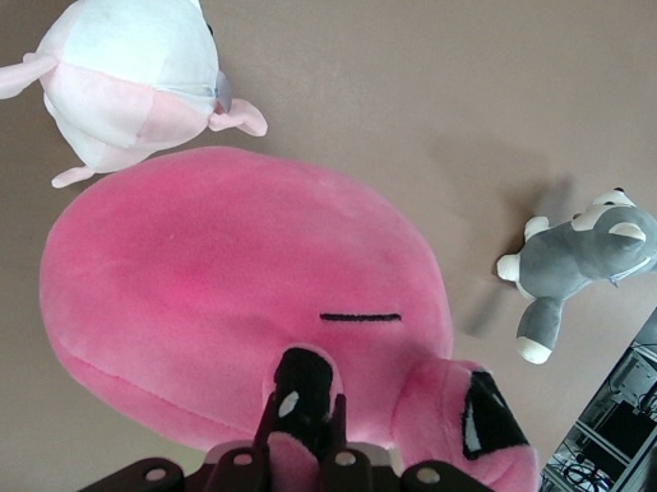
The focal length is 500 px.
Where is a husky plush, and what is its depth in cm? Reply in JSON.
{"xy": [611, 242], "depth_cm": 61.3}
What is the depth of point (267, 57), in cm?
46.1
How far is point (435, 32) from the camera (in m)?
0.535
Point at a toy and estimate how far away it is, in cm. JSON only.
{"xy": [200, 263], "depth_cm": 18.2}
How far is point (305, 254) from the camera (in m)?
0.184
